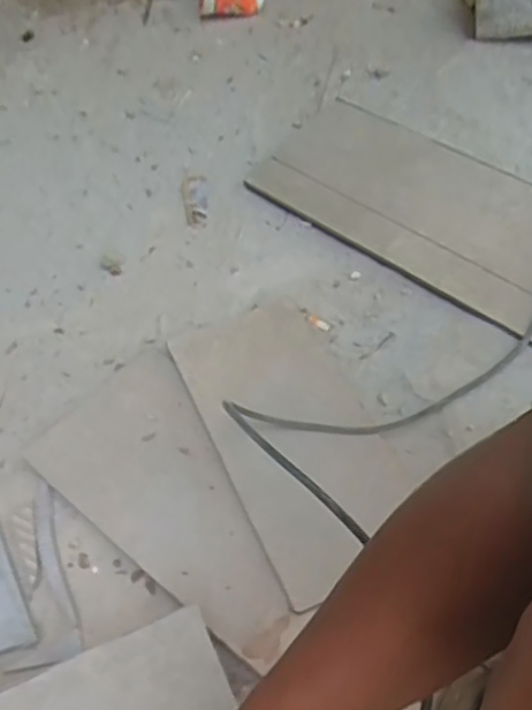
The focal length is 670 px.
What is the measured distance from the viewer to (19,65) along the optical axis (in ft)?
3.554

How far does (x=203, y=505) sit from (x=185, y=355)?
0.556 feet

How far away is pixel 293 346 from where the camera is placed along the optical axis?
0.712m

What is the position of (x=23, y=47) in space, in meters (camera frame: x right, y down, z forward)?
(-0.380, -0.478, 1.106)

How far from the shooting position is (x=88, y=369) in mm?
727

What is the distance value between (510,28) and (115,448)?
76.9 cm

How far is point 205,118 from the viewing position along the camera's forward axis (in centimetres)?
96.9

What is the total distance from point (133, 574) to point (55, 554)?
0.242 feet

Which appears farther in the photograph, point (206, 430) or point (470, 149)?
point (470, 149)

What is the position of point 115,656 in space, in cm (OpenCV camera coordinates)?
(-10.8, 21.6, 46.5)

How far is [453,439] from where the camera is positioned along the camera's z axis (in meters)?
0.634

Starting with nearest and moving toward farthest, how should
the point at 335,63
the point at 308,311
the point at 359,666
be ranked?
the point at 359,666
the point at 308,311
the point at 335,63

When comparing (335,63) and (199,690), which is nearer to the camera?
(199,690)

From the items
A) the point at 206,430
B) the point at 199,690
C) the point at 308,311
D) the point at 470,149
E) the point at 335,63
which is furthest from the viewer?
the point at 335,63

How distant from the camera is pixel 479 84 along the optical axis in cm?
88.6

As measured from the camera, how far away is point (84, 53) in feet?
3.586

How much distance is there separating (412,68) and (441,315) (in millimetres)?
419

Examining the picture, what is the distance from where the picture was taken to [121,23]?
112.7 centimetres

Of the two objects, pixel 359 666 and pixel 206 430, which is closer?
pixel 359 666

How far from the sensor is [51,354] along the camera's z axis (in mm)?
742

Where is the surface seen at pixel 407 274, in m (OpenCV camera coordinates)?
(0.154, -0.086, 0.745)

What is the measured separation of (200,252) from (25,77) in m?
0.483

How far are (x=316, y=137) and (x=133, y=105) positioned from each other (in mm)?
280
